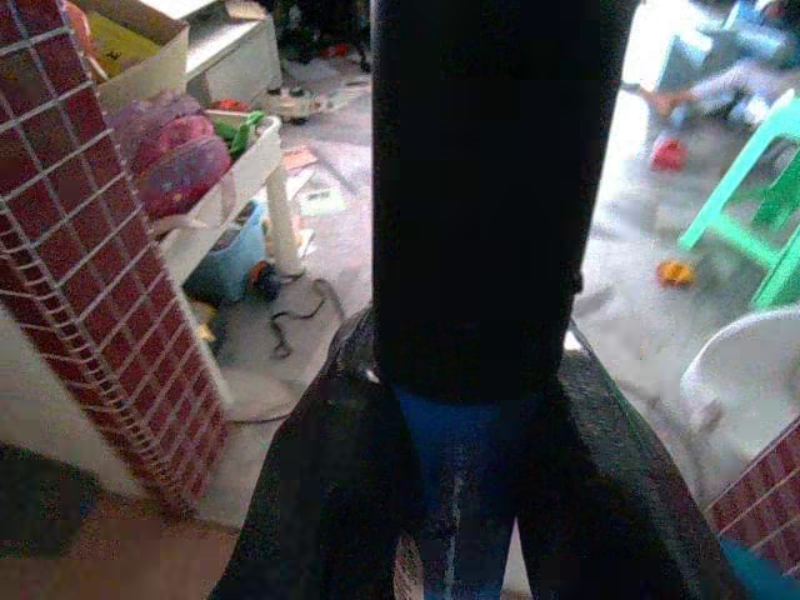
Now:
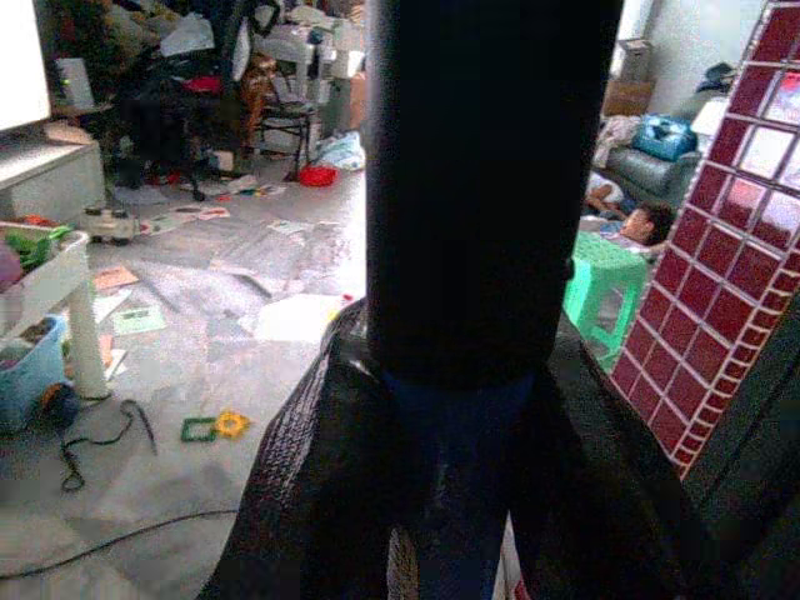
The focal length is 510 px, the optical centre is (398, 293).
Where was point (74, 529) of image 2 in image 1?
[288, 389]
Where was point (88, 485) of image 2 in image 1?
[294, 353]
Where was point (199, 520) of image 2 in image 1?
hidden
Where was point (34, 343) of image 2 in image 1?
[242, 224]
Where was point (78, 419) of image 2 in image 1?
[280, 294]
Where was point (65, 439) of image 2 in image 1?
[272, 311]
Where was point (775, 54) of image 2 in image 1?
out of view
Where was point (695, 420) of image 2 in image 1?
out of view
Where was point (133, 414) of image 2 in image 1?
[324, 292]
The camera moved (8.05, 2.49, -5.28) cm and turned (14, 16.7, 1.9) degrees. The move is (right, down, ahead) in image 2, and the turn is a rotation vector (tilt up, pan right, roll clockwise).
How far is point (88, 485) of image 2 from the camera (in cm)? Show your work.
Same point in image 1: (294, 353)
Lens distortion: small
Corrected for the turn = (294, 353) rotated by (-14, -16.7, -1.9) degrees = (115, 509)
Parallax in x = 115 - 88 = 27 px
Pixels from centre = 115 - 398 = -283 px
Depth = (focal length × move right - pixels from centre × move ahead) / parallax = (510 × 8.05 - (-283) × (-5.28)) / 27 = (4105.5 - 1494.24) / 27 = 2611.26 / 27 = 96.7 cm
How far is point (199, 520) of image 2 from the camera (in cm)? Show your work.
Same point in image 1: hidden, so can't triangulate
Estimated depth ≈ 95.5 cm
